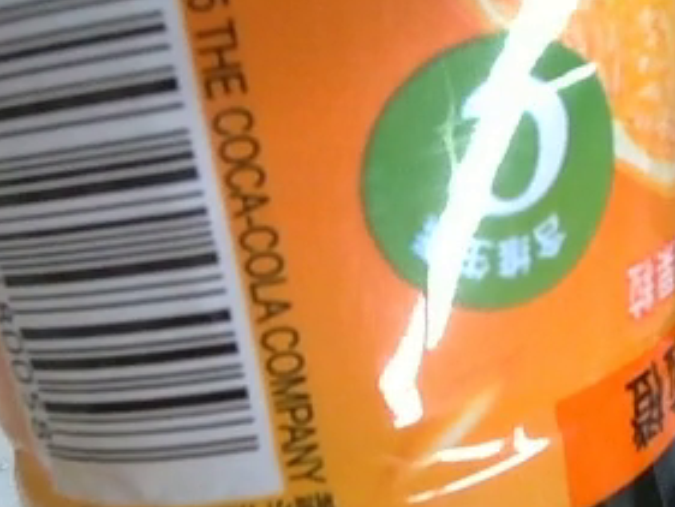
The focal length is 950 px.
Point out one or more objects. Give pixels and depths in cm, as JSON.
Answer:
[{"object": "label", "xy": [277, 217], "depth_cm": 5.1}]

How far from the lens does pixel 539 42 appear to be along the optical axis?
0.169ft

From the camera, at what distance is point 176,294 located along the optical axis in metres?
0.052

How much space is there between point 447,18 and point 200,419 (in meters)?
0.026

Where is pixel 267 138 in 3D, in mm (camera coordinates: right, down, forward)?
(-3, -6, 49)

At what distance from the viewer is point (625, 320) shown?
0.058 metres

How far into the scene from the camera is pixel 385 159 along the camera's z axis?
0.050m

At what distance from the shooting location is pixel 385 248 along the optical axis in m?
0.051

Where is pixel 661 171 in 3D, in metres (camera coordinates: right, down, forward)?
(0.021, -0.005, 0.060)

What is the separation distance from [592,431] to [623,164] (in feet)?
0.055

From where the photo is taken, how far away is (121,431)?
0.056 meters

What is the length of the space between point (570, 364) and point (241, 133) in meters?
0.024

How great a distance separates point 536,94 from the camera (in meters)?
0.052

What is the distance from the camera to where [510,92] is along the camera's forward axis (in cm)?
5.1
